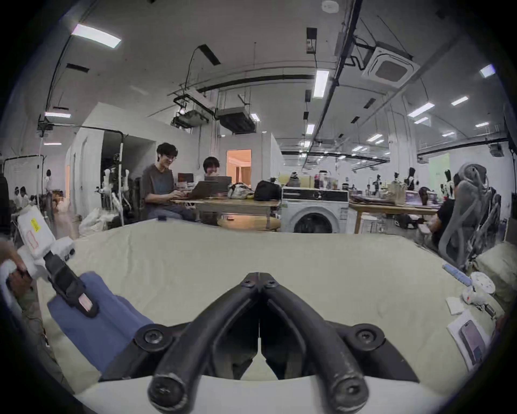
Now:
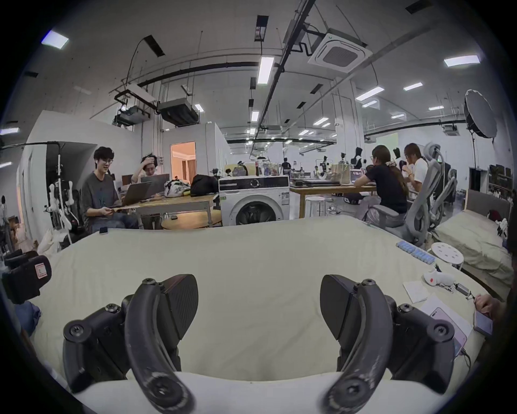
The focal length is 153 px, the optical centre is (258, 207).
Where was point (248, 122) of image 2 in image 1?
[303, 135]
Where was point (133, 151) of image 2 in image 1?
[190, 152]
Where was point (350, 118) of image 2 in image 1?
[403, 135]
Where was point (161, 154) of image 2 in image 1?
[218, 158]
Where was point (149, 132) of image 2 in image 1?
[207, 136]
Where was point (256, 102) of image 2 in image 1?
[311, 114]
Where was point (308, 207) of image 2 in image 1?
[361, 226]
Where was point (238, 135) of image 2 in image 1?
[292, 147]
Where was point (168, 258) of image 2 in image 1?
[235, 253]
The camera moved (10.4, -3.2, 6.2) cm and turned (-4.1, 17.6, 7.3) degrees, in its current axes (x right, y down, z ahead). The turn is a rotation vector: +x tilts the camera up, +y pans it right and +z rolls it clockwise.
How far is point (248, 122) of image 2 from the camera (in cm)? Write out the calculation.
Match in image 1: (303, 135)
Lens distortion: too large to triangulate
Depth by eye ≈ 761.3 cm
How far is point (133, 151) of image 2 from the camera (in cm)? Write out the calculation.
Match in image 1: (190, 152)
Lens distortion: too large to triangulate
Depth by eye ≈ 416.1 cm
